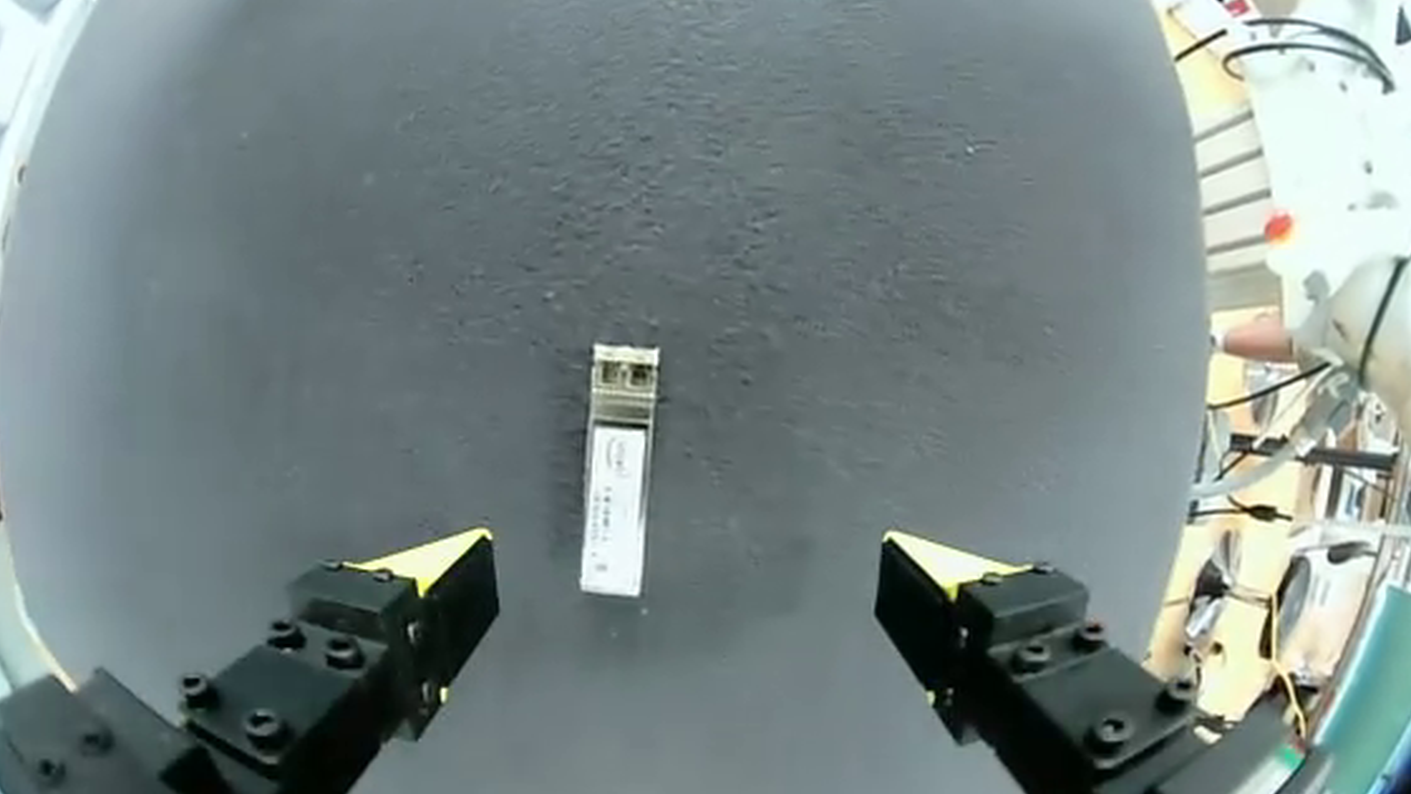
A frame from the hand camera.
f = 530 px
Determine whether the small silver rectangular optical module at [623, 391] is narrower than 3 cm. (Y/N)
Y

